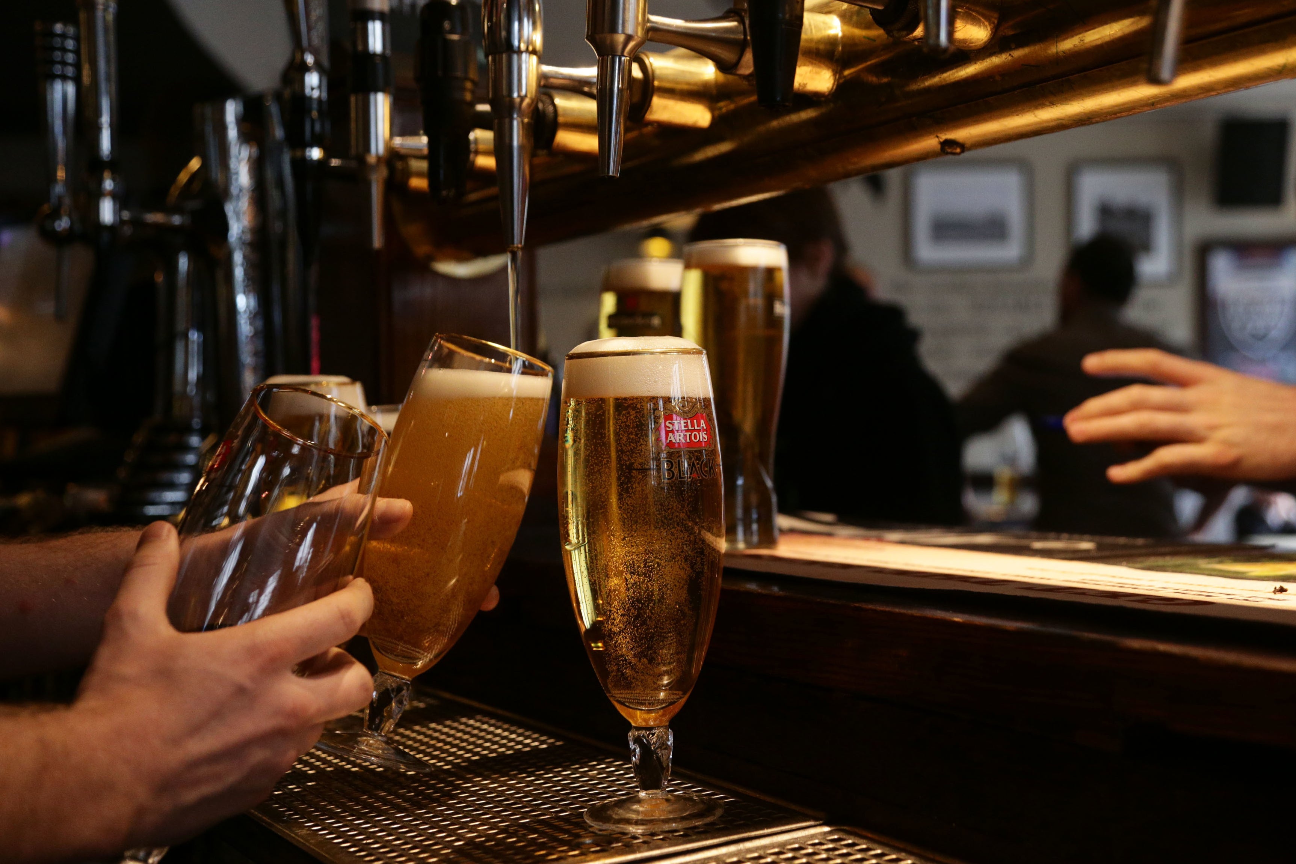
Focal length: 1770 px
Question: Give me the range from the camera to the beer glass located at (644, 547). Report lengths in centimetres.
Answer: 90.2

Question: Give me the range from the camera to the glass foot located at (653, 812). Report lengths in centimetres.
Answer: 90.2

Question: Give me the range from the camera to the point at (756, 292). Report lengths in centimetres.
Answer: 114.6

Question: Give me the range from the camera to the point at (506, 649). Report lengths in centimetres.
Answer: 112.1

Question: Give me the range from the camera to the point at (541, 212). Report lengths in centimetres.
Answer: 126.6

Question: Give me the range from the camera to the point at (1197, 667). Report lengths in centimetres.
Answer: 79.4

